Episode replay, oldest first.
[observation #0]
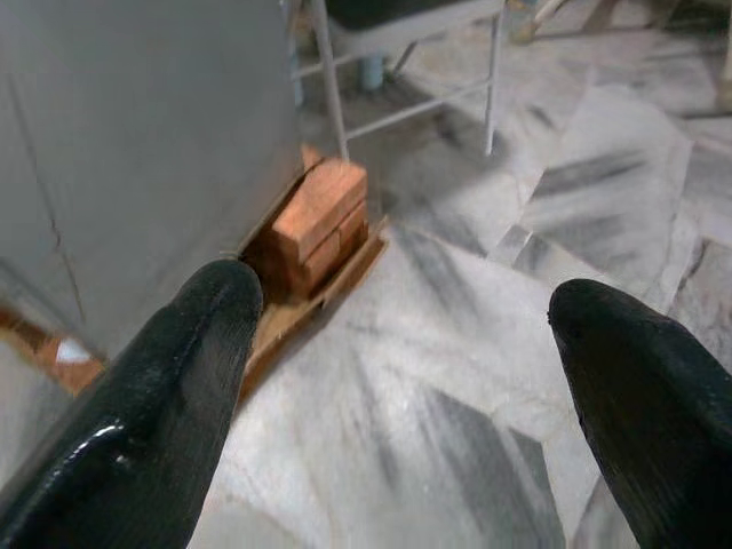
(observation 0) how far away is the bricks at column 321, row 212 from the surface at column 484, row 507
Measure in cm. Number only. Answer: 54
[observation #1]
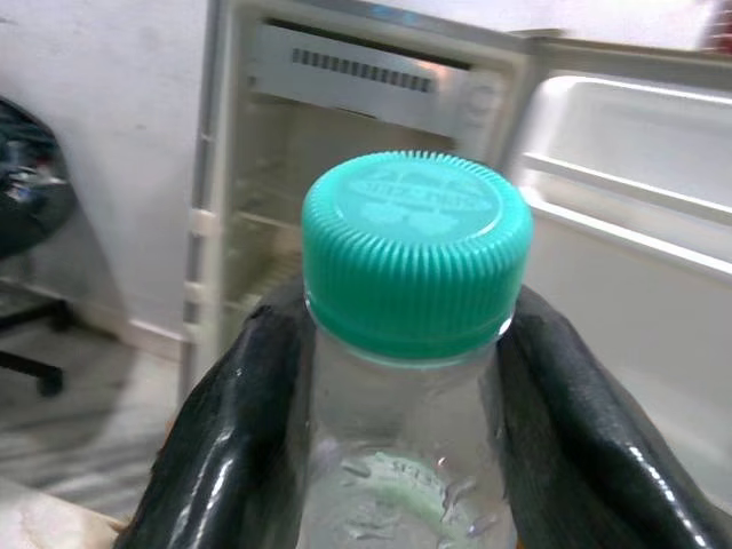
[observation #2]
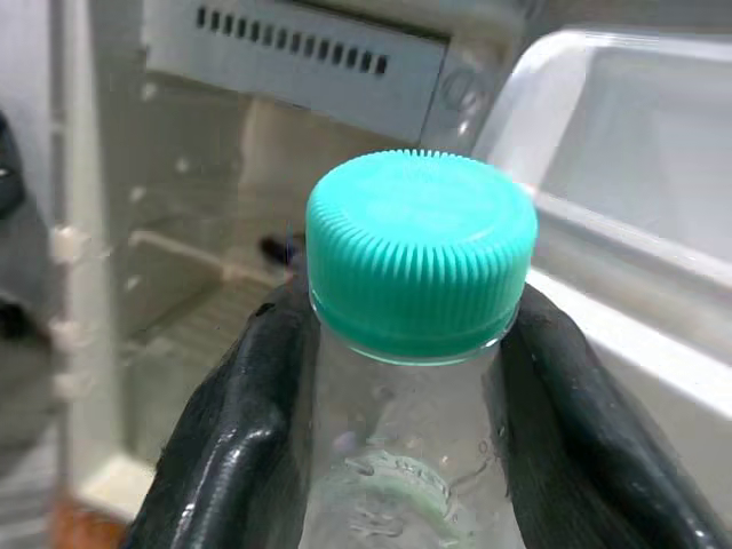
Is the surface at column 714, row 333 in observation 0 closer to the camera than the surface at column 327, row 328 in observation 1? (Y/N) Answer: N
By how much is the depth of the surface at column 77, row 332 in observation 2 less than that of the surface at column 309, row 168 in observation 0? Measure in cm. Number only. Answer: 29
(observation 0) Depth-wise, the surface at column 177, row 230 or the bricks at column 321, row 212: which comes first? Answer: surface at column 177, row 230
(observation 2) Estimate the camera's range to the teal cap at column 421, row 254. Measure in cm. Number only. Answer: 6
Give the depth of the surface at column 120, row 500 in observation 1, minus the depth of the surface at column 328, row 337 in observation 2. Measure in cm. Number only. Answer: 87
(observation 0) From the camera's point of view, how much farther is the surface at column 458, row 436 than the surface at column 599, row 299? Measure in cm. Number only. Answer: 70
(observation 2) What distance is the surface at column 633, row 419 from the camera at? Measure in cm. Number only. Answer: 6
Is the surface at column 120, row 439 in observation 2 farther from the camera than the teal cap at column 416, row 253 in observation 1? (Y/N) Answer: Y
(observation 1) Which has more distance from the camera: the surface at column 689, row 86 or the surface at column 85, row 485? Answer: surface at column 85, row 485
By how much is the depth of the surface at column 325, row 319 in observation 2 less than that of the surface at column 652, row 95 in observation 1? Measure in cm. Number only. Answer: 37
